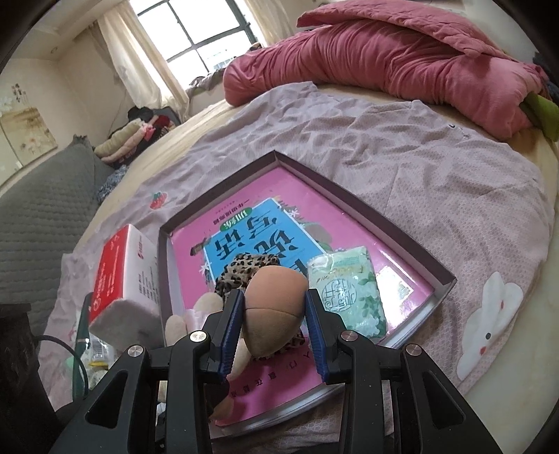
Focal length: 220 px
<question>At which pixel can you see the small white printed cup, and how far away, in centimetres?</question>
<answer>No small white printed cup in view, so I can't say.</answer>
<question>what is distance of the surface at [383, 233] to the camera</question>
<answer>It's 17.8 centimetres away.</answer>
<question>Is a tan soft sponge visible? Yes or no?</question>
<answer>Yes.</answer>
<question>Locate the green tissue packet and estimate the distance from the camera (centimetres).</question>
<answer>[349, 290], 14.0 centimetres</answer>
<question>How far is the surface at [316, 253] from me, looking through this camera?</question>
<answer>Approximately 20.8 centimetres.</answer>
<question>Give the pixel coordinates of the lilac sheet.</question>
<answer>[436, 174]</answer>
